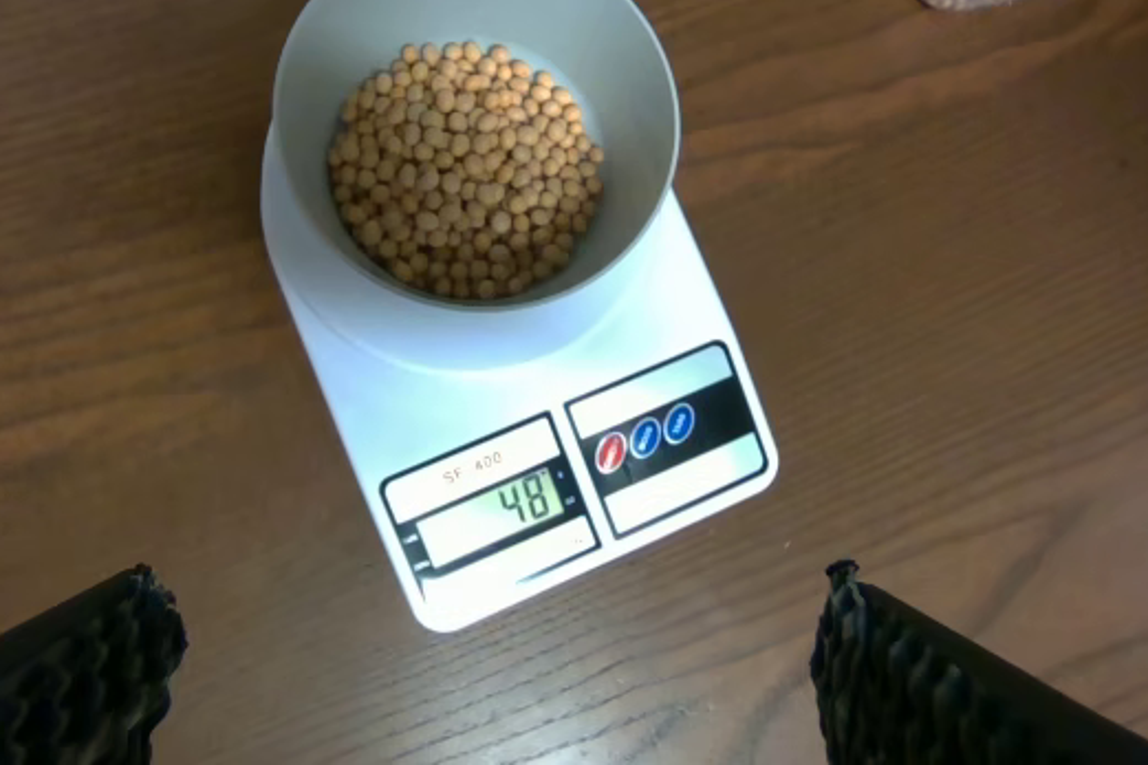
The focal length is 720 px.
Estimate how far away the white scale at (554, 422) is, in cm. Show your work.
Actual size ≈ 15.0 cm
Edge pixels: (328, 398), (698, 250)
Size in pixels = √((698 − 328)² + (398 − 250)²) = 399 px
Depth = focal length × actual size ÷ size in pixels = 720 × 15.0 ÷ 399 = 27.1 cm
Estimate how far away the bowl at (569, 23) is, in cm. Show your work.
Actual size ≈ 11.8 cm
Edge pixels: (276, 139), (677, 139)
Size in pixels = 677 − 276 = 401 px
Depth = focal length × actual size ÷ size in pixels = 720 × 11.8 ÷ 401 = 21.2 cm
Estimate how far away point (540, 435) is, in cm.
26.4
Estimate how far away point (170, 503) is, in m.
0.27
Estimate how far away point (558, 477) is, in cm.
26.5
